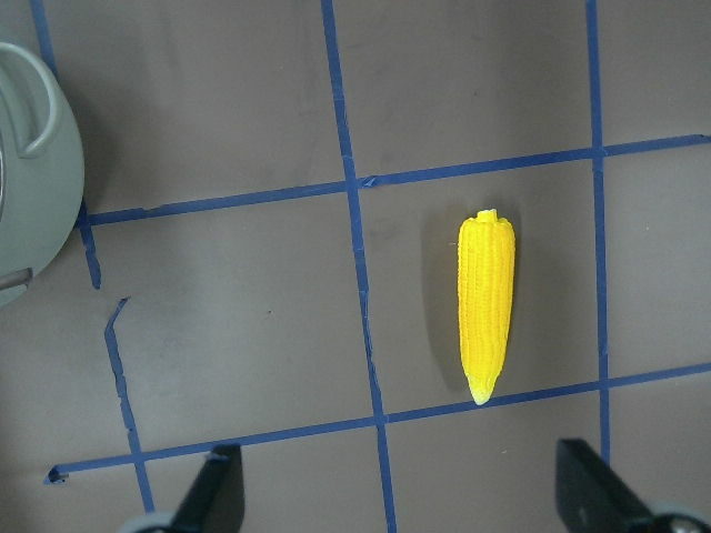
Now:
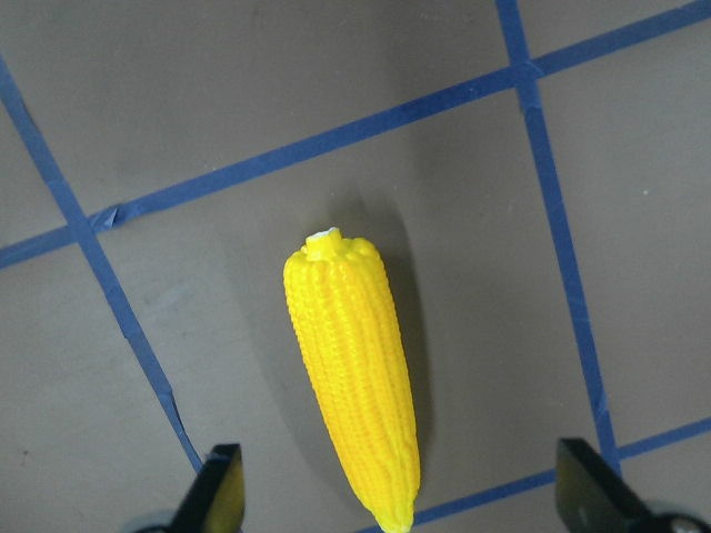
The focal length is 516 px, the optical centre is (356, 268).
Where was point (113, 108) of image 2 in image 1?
[390, 125]
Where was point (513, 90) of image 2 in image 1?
[591, 160]
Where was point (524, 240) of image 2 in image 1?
[581, 241]
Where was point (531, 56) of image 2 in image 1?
[603, 144]
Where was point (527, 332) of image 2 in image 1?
[572, 295]
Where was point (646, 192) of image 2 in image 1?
[647, 228]
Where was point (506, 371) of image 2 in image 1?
[556, 316]
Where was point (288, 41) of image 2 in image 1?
[486, 112]
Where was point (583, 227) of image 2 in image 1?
[613, 240]
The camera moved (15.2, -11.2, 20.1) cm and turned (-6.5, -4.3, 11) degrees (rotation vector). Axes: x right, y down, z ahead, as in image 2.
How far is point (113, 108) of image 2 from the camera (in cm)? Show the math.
In image 1: (390, 125)
Lens distortion: small
Without the rotation = (390, 125) rotated by (6.5, 4.3, -11) degrees = (396, 51)
Shift in x = 396 − 113 = 283 px
Pixels from centre = 396 − 356 = 40 px
Depth = (focal length × move right − pixels from centre × move ahead) / shift = (516 × 15.2 − 40 × 20.1) / 283 = (7843.2 − 804) / 283 = 7039.2 / 283 = 24.9 cm
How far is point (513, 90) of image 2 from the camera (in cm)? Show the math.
In image 1: (591, 160)
Lens distortion: small
Without the rotation = (591, 160) rotated by (6.5, 4.3, -11) degrees = (616, 41)
Shift in x = 616 − 513 = 103 px
Pixels from centre = 616 − 356 = 260 px
Depth = (focal length × move right − pixels from centre × move ahead) / shift = (516 × 15.2 − 260 × 20.1) / 103 = (7843.2 − 5226) / 103 = 2617.2 / 103 = 25.4 cm
